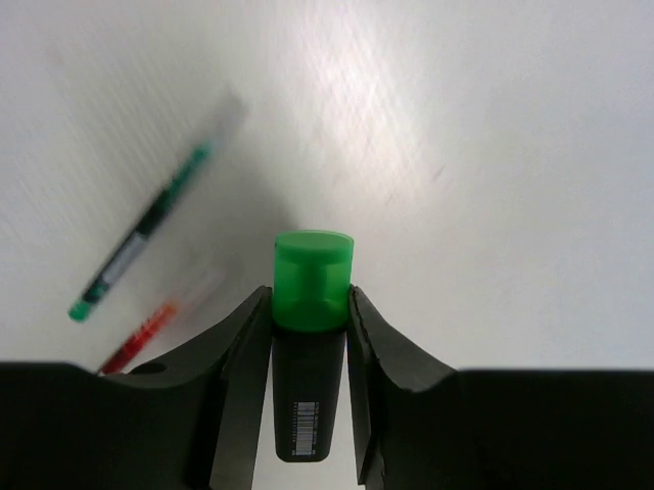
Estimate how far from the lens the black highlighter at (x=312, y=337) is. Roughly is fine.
About 138 millimeters.
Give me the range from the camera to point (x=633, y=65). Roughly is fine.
About 193 millimeters.
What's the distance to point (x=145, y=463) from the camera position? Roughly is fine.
About 57 millimeters.
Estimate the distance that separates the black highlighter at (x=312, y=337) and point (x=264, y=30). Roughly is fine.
About 135 millimeters.
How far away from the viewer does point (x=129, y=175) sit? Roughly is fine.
About 188 millimeters.
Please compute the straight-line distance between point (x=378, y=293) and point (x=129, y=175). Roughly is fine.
About 138 millimeters.
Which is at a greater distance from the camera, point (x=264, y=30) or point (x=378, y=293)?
Point (x=378, y=293).
